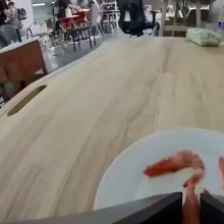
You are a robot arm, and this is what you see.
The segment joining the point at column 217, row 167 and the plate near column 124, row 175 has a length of 9.1 cm.
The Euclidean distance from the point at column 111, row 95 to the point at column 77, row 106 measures 6.2 cm.
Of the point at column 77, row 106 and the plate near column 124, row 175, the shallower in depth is the plate near column 124, row 175.
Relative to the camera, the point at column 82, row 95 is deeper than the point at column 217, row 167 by 21.3 cm.
